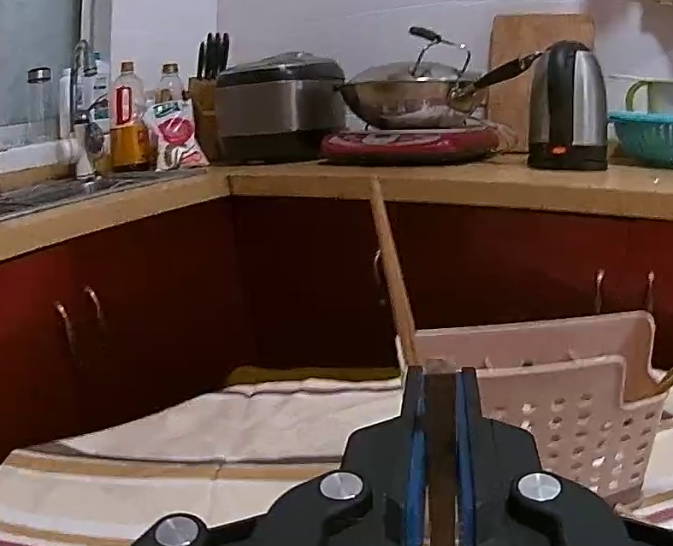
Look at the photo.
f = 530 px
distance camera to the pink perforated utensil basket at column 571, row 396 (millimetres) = 295
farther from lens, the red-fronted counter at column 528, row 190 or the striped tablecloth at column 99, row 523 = red-fronted counter
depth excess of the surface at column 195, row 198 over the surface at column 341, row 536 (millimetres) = 870
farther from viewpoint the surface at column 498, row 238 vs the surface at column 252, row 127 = surface at column 252, row 127
